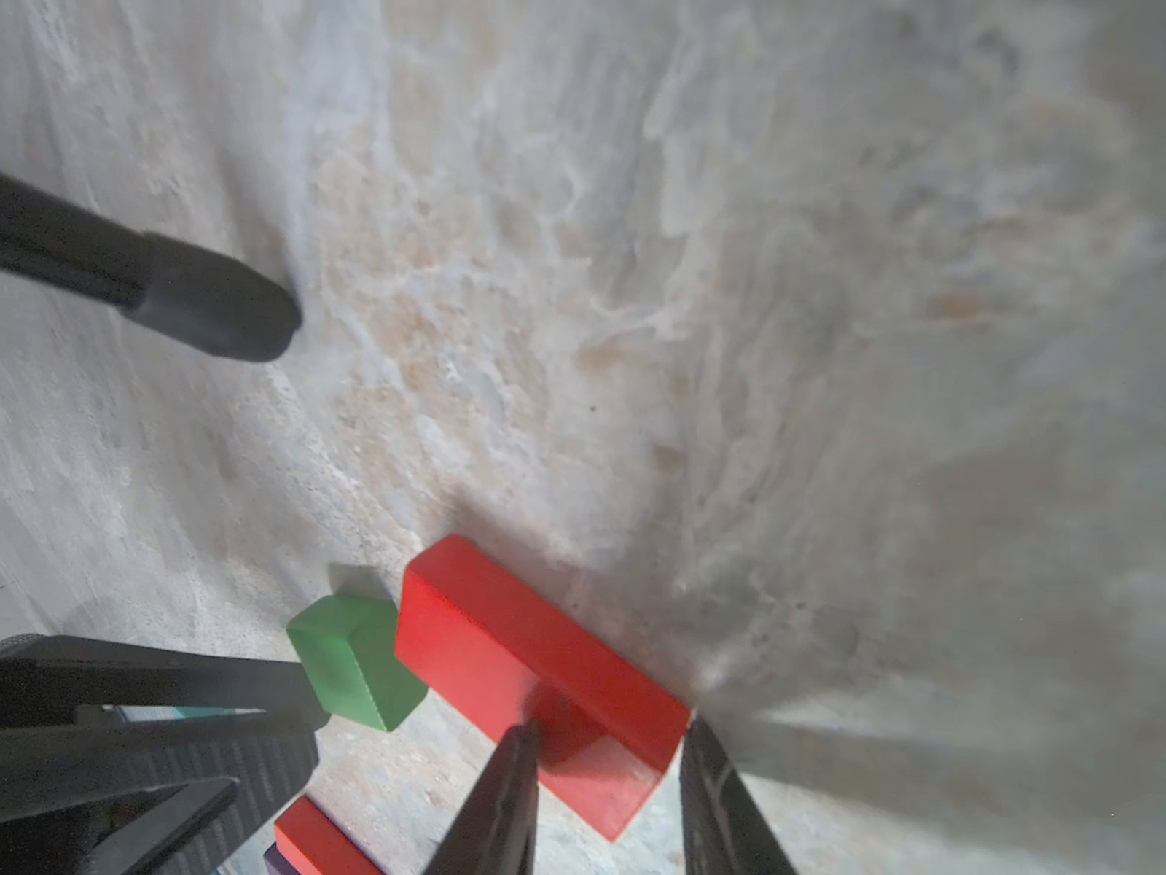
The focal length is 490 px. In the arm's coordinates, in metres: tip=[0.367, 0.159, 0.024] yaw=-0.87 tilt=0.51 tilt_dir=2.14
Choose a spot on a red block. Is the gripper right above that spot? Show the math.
Red block: at (533, 652)
Where the gripper would land: (611, 738)
Gap right in the image ~ -0.016 m
Gap up in the image ~ 0.015 m
Image right, in the arm's axes = (cos(yaw), sin(yaw)) = (cos(-0.87), sin(-0.87)) = (0.645, -0.764)
Image up, in the arm's axes = (-sin(yaw), cos(yaw)) = (0.764, 0.645)
Move = gap right * image right + gap up * image up = -0.016 * (0.645, -0.764) + 0.015 * (0.764, 0.645) = (0.001, 0.022) m
New position = tip + move = (0.367, 0.159) + (0.001, 0.022) = (0.368, 0.181) m
Distance to move = sqrt(0.001**2 + 0.022**2) = 0.022 m
Lined up (within 0.02 m)? 0.022 >= 0.02, so no
